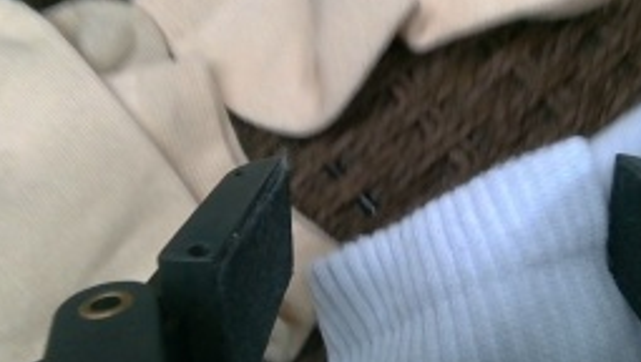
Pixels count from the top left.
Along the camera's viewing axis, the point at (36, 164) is 12.8 cm out.
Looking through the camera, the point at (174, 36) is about 14.8 cm away.
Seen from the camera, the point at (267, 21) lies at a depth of 14.4 cm.
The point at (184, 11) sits 15.0 cm from the camera.
